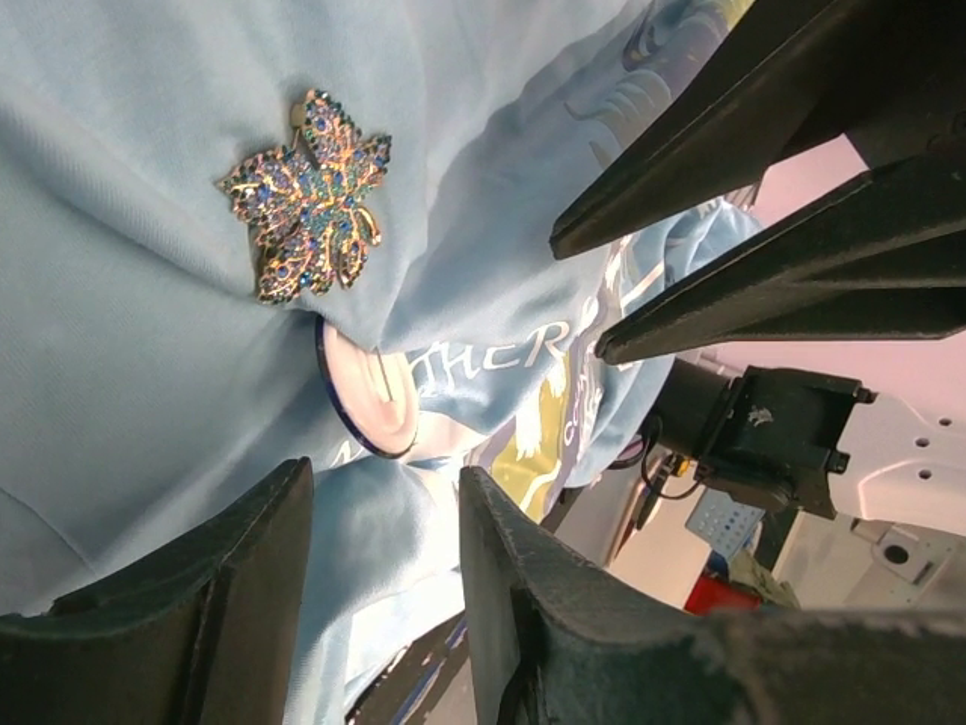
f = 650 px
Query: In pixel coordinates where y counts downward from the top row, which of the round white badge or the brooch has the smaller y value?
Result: the brooch
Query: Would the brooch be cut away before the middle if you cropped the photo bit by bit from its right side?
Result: no
